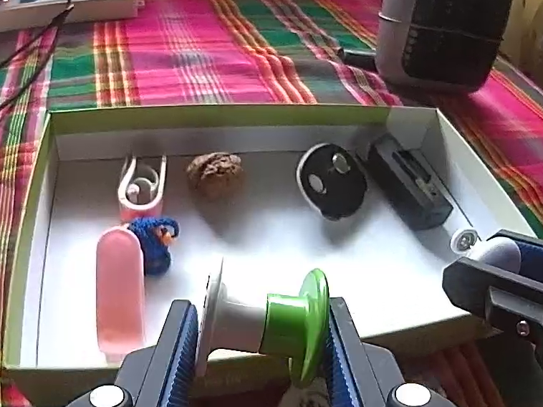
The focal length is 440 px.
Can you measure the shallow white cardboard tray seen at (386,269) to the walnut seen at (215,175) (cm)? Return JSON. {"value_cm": 9.7}
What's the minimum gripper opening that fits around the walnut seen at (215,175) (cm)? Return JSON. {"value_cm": 2.8}
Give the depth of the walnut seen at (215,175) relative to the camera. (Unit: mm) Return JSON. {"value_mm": 213}
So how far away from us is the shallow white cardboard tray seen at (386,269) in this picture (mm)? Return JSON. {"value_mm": 213}
